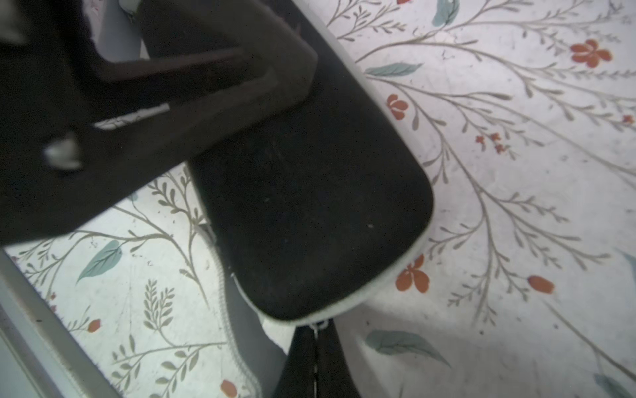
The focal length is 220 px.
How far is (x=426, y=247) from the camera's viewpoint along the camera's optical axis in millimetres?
98

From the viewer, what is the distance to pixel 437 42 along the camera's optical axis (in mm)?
119

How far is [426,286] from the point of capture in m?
0.09

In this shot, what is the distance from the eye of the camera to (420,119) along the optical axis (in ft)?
0.36

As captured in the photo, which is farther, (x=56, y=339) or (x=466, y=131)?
(x=56, y=339)

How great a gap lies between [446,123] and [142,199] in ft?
0.58

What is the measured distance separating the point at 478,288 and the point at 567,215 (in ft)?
0.15

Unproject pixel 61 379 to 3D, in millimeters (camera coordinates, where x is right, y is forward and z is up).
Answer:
(-137, 120, -93)

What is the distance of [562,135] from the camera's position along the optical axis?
0.315 feet

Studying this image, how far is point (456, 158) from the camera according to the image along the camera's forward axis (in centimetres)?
10.3

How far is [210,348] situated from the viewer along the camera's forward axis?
108 millimetres

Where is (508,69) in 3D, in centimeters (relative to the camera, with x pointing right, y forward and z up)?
(9.4, 10.7, 5.7)

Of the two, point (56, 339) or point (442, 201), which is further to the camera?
point (56, 339)

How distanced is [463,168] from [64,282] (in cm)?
23.2

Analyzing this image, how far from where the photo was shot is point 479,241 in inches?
3.69

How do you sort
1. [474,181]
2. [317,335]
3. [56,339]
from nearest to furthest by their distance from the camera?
[317,335] → [474,181] → [56,339]

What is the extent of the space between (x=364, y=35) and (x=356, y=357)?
15.5 cm

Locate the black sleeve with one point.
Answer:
(309, 206)
